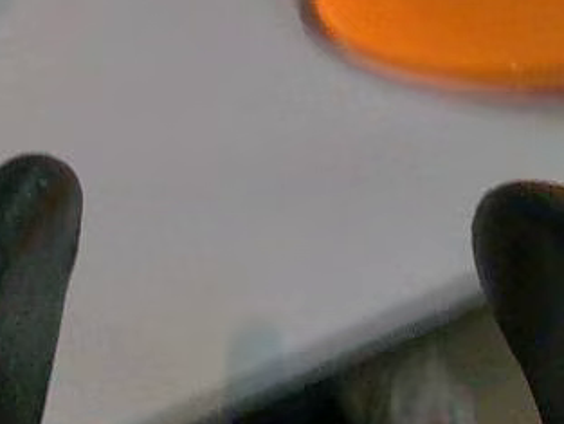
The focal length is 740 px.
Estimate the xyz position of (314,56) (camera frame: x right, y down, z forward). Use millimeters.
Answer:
(14, -70, 330)

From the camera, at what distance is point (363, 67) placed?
32.3cm

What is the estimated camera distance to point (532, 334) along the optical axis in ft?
0.304

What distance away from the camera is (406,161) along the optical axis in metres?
0.277

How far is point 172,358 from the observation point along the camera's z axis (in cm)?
21.3

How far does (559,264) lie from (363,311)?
14.3cm

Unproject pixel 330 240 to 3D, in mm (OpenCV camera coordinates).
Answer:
(16, 9, 247)

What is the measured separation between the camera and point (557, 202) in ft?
0.295

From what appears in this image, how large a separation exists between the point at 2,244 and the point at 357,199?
0.195 meters

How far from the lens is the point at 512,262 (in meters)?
0.097

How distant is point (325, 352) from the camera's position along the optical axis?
217 mm

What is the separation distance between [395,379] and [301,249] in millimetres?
731

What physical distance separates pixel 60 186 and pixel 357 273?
0.514 ft

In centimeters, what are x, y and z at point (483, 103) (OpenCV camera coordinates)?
(8.2, -4.4, 30.4)

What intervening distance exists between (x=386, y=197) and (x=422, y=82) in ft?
0.251

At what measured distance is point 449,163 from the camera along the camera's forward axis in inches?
10.94

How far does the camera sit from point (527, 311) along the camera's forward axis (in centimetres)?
9.4
